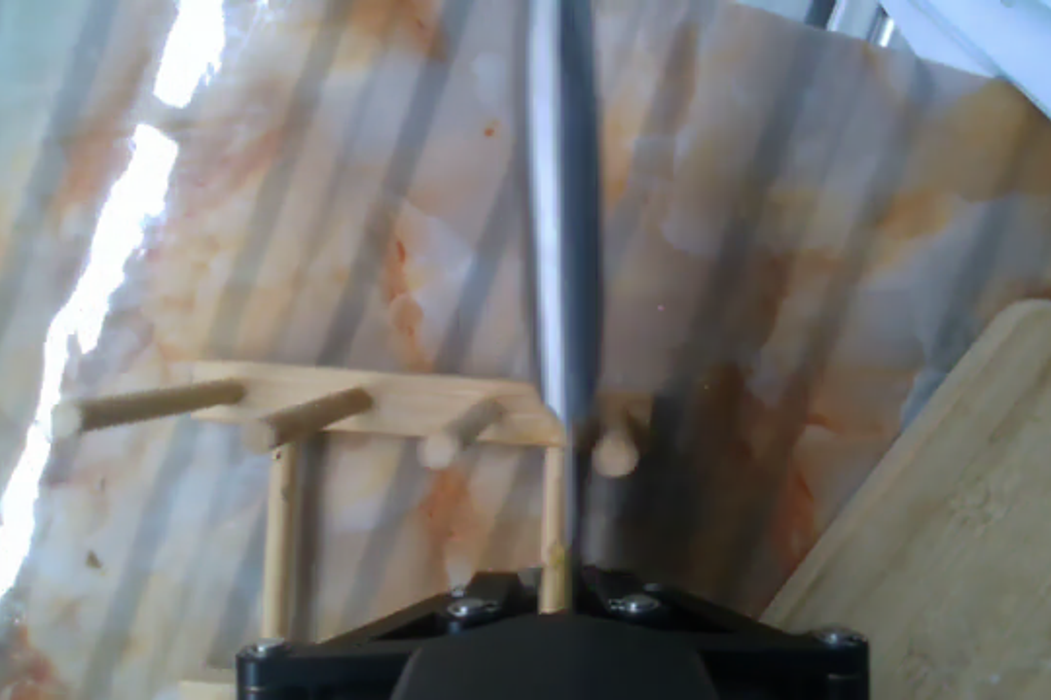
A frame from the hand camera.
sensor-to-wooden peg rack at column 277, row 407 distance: 12.3 inches
